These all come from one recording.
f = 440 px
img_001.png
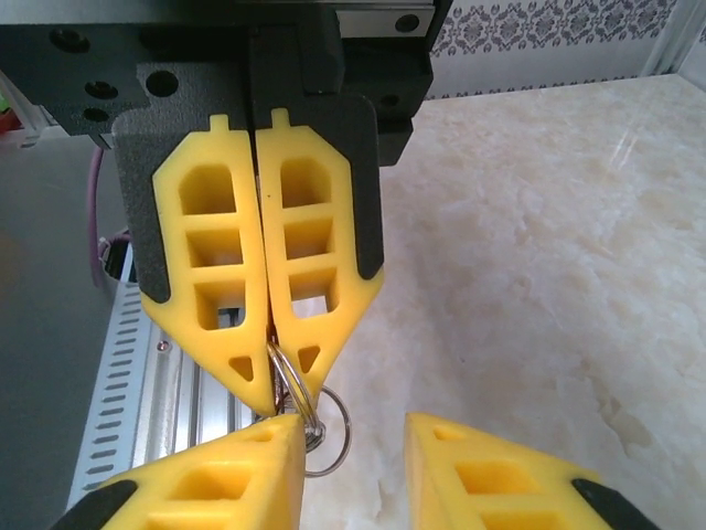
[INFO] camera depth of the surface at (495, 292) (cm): 41.4
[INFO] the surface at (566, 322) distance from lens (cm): 38.9
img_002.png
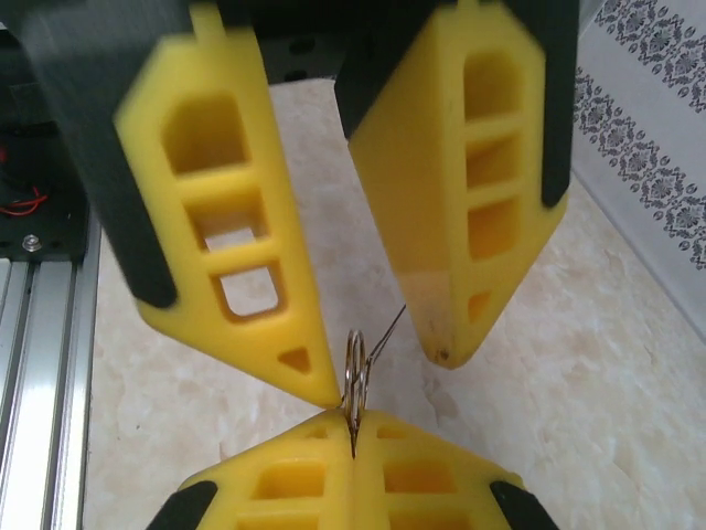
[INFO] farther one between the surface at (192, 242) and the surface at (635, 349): surface at (635, 349)
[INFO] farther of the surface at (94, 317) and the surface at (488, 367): surface at (488, 367)
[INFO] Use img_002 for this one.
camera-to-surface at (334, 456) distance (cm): 7.1
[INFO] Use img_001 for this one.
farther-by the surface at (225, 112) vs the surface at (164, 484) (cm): 2.5
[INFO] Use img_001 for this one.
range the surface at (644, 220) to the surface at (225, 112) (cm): 52.2
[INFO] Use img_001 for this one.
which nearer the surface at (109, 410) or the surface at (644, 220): surface at (109, 410)
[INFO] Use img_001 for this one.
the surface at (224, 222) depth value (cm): 8.9
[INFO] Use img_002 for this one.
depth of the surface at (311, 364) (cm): 7.4
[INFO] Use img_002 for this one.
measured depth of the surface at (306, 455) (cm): 7.2
